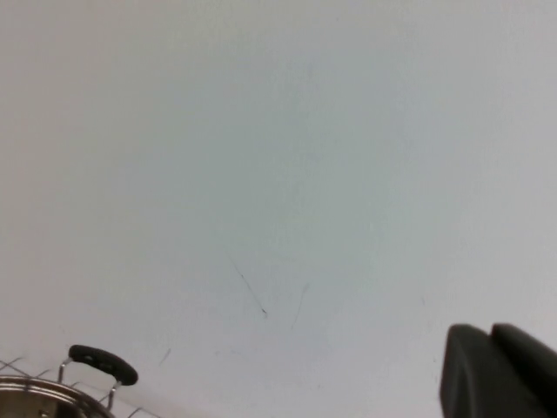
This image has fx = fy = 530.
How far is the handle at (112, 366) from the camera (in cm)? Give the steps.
Actual span ≈ 7.6 cm
Opposite edges: (70, 346), (138, 379)
Span in pixels = √((138 − 70)² + (379 − 346)²) = 76 px
Distance = focal length × actual span ÷ span in pixels = 530 × 7.6 ÷ 76 = 53.0 cm
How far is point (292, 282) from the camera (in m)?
0.569
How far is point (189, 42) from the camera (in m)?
0.519
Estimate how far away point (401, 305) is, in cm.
53.5
